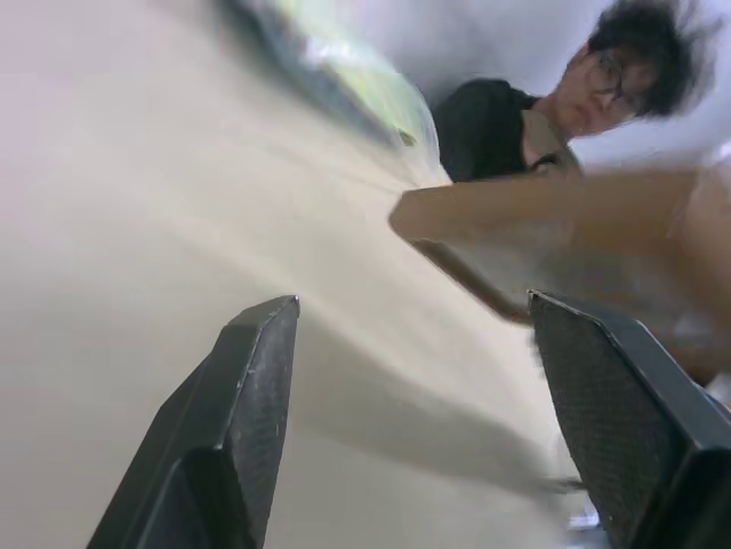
How far away does the spot at (244, 349) sit from the point where this was shot? No need to be exact.
=> Roughly 7 cm.
Camera-to-spot at (611, 82) range? No need to be exact.
=> Roughly 92 cm.
What depth does the camera see the spot at (673, 363) at? No need to be exact.
=> Roughly 6 cm.
Depth-wise, the spot at (248, 502) or the spot at (636, 49): which comes first?
=> The spot at (248, 502).
how far away is the spot at (620, 410) from the camera in this shot
No need to be exact.
=> Roughly 7 cm.
Guess how far the spot at (170, 447) is from the lens. No need to be exact.
=> Roughly 6 cm.
